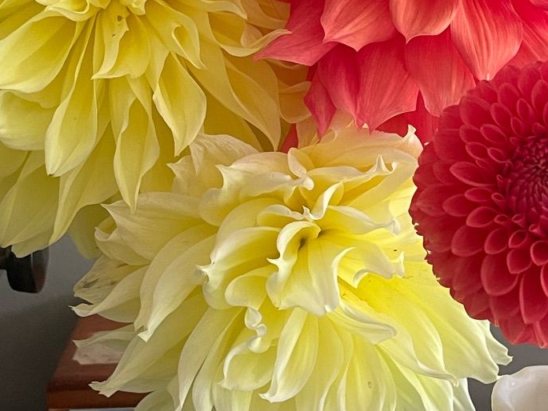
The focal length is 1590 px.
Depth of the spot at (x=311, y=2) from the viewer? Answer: That's 505 millimetres.
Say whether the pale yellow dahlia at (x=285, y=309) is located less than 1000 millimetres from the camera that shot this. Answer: Yes
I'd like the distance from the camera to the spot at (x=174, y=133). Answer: The camera is 521 millimetres from the spot at (x=174, y=133).
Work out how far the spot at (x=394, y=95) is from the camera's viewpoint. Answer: 503 millimetres, roughly.
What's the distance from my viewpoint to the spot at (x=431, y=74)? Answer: Maybe 502 millimetres.
